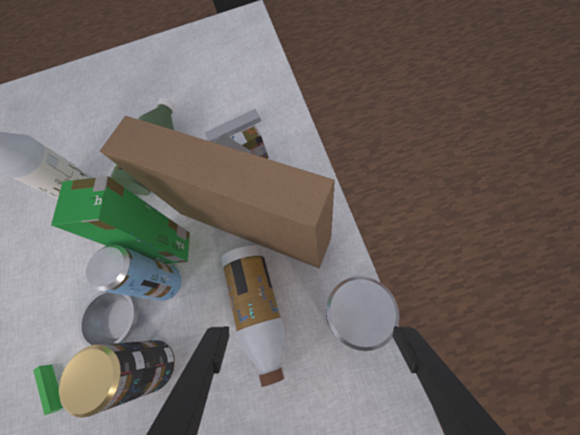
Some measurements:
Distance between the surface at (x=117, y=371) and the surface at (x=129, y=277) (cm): 9.5
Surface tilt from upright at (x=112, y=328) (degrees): 90
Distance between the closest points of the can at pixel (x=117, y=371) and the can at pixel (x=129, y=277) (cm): 5.5
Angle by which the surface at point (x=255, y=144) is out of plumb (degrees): 1
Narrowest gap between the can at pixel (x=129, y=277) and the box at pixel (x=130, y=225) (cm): 0.4
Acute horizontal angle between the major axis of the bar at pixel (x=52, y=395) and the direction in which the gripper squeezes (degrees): 55
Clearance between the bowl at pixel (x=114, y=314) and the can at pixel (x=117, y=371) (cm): 1.6
